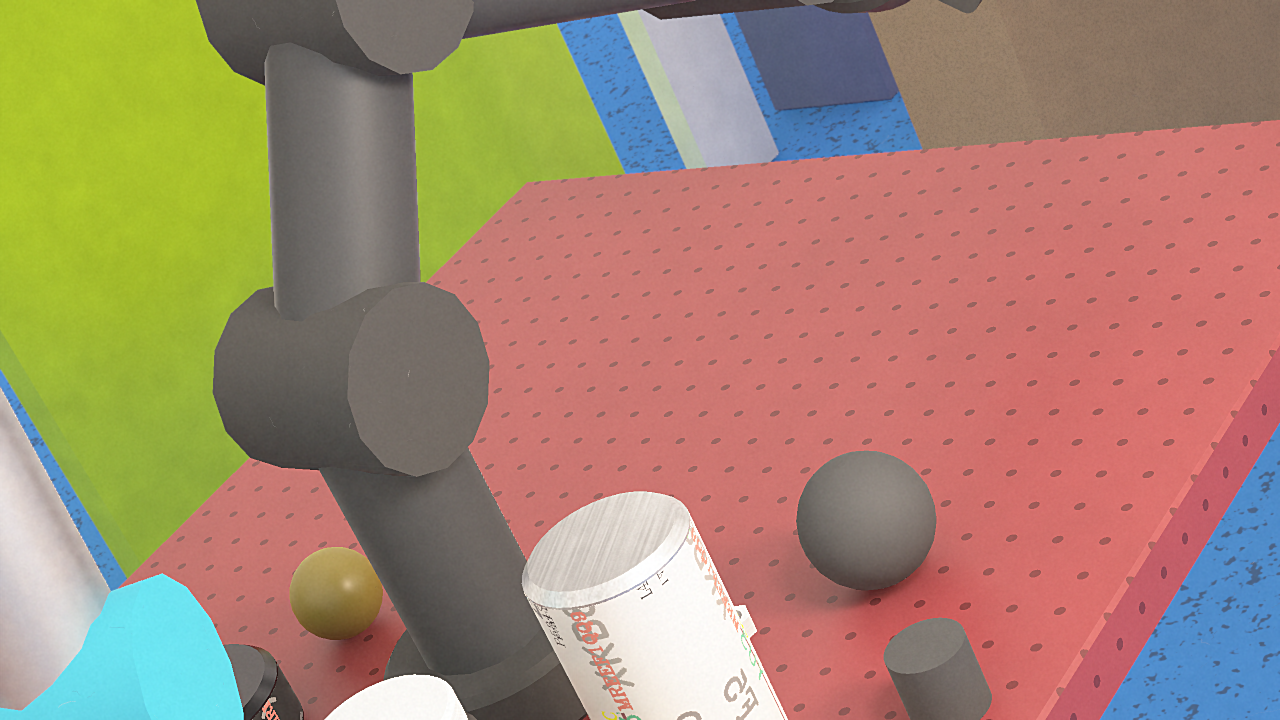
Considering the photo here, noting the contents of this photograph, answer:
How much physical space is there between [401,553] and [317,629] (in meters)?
0.162

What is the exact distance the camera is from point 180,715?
0.898 metres

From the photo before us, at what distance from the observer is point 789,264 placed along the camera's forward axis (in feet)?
4.454

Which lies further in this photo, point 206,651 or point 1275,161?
point 1275,161

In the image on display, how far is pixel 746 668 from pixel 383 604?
313 mm

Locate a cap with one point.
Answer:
[937, 672]

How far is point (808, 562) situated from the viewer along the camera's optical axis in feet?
3.644

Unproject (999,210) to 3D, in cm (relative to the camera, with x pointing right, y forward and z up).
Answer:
(18.0, 131.4, 7.5)

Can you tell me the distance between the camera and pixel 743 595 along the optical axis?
1.109m

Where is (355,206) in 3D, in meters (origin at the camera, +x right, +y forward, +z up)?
(-0.110, 1.010, 0.059)

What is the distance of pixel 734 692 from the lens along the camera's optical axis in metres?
0.950

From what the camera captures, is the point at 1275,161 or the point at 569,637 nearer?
the point at 569,637

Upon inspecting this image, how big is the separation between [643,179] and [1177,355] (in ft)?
1.540

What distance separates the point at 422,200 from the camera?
285.7cm

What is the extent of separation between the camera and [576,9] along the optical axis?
1061 mm

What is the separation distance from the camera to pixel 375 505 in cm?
103.7

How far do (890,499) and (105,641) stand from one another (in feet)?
1.057
